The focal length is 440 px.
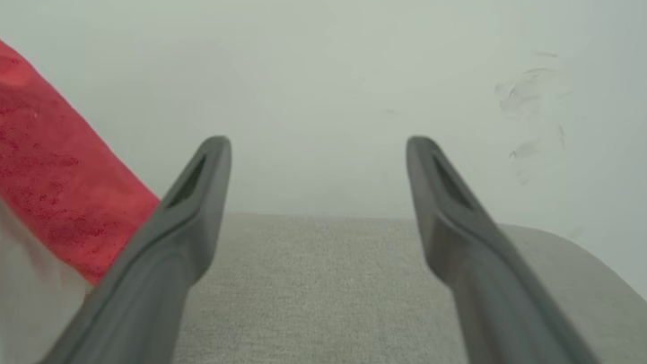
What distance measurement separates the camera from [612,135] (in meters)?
0.656

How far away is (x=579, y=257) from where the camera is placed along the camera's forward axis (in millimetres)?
474

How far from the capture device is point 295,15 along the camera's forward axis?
565 millimetres

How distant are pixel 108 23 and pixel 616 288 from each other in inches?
26.06

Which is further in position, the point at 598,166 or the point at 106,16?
the point at 598,166

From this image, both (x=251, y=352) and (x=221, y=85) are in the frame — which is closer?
(x=251, y=352)

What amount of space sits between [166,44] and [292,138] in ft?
0.719

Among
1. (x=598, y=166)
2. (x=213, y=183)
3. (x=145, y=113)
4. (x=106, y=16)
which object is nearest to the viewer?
(x=213, y=183)

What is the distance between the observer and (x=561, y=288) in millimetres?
408

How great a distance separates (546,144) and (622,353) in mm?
381

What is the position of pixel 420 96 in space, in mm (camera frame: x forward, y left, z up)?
(619, -139, 124)

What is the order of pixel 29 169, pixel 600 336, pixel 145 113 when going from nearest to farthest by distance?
pixel 29 169
pixel 600 336
pixel 145 113

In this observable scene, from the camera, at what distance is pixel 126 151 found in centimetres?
62.9

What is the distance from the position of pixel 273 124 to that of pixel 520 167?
0.380m

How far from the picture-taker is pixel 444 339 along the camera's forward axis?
33.5 cm

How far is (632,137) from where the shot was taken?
659 mm

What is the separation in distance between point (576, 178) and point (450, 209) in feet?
2.314

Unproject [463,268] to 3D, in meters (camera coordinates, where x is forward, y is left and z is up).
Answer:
(0.078, -0.024, -0.015)

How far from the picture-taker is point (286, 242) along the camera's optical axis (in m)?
0.432

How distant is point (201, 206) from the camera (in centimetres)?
8.7

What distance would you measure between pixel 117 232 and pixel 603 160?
70.2cm

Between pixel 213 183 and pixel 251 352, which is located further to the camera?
pixel 251 352

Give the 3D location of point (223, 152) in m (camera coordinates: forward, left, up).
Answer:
(0.101, 0.023, 0.007)
